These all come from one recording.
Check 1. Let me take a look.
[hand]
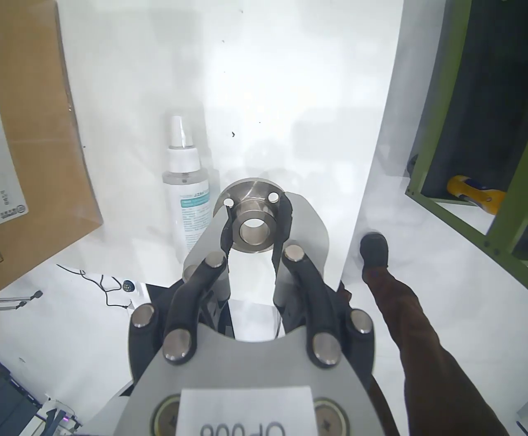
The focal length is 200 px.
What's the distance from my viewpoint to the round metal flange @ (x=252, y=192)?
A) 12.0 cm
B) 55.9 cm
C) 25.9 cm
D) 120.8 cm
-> A
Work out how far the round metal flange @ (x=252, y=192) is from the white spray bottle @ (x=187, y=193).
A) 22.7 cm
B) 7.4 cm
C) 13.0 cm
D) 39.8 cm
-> B
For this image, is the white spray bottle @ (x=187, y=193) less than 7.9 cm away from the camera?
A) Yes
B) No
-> B
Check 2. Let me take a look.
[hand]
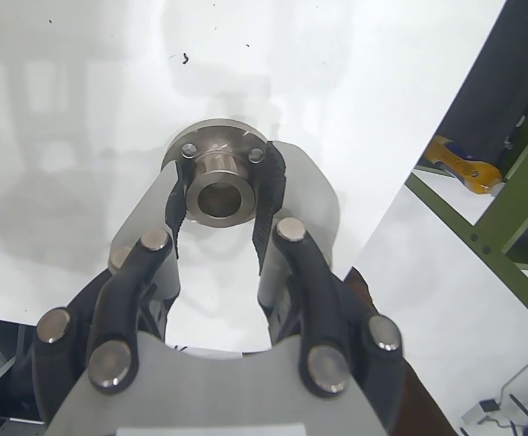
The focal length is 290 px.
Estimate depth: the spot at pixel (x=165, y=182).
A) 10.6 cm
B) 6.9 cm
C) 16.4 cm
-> A
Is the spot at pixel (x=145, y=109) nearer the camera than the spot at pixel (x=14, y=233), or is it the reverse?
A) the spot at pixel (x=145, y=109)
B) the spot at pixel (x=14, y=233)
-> A
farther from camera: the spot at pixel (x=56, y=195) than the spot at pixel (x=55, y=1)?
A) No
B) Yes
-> B
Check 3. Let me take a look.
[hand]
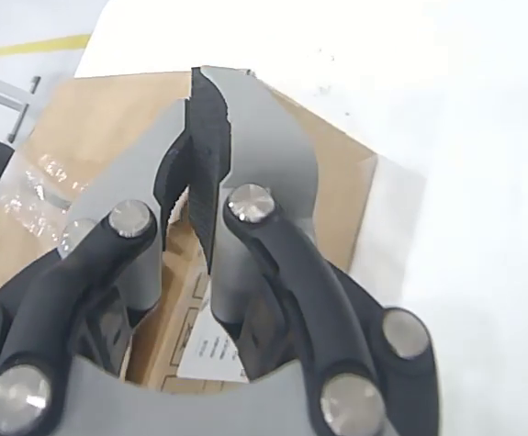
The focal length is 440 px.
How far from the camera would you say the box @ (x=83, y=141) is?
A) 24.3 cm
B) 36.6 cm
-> B
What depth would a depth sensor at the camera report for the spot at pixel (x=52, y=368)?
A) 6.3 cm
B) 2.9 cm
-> A
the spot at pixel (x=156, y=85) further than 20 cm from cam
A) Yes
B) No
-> A
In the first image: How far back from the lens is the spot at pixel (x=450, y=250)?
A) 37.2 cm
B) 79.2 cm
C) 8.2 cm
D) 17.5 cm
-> B
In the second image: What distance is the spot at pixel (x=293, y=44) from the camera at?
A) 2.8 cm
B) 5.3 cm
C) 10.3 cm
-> C
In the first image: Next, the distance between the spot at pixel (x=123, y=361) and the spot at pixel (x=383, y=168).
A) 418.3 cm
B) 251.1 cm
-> B
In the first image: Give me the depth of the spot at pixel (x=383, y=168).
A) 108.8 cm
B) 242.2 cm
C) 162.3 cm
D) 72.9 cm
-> D
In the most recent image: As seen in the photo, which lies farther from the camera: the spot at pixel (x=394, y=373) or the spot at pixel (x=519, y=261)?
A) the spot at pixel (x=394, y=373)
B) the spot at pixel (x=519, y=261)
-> B
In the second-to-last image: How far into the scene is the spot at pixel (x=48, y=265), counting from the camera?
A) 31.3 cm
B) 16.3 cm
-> B
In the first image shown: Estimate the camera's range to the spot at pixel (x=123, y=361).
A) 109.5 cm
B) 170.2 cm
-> B
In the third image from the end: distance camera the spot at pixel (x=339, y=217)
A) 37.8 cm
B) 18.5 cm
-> B
